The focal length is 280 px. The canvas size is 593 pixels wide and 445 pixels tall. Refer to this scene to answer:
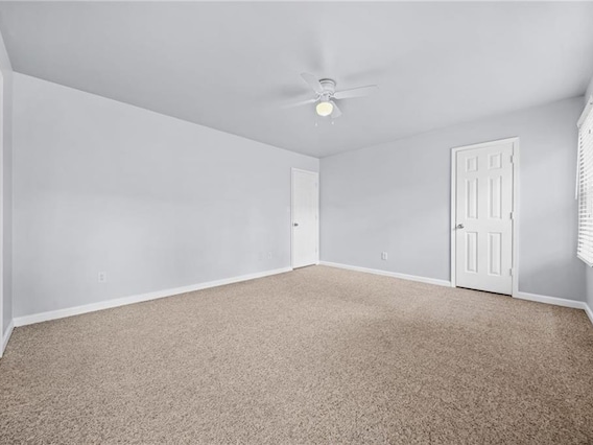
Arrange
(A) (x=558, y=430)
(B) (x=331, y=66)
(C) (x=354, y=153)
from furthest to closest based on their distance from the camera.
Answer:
(C) (x=354, y=153) > (B) (x=331, y=66) > (A) (x=558, y=430)

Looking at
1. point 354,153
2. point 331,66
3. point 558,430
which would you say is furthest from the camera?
point 354,153

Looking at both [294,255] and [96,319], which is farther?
[294,255]

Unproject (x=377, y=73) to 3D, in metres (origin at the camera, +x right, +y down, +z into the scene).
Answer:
(0.78, -1.45, 2.71)

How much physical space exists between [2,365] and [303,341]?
2264 millimetres

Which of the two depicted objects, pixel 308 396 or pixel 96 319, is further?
pixel 96 319

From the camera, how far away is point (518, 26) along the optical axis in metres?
2.11

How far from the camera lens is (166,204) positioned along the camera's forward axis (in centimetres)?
375

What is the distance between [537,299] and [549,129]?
7.02ft

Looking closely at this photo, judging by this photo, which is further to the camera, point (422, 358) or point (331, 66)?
point (331, 66)

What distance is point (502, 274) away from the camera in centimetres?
389

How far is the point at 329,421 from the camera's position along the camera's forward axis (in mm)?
1466

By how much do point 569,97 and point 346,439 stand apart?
442 centimetres

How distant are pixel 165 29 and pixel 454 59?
2.44 meters

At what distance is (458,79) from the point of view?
287cm

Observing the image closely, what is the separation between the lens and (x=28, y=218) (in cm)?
271

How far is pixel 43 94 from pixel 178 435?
11.4ft

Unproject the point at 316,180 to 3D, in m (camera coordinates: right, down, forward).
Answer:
(0.44, -0.95, 6.19)

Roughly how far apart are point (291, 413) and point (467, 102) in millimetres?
3810

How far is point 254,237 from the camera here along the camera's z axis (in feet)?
16.1

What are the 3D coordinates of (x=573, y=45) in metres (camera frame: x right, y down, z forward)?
(2.29, -1.46, 2.36)

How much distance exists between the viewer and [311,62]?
8.19ft

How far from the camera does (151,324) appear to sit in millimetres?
2748
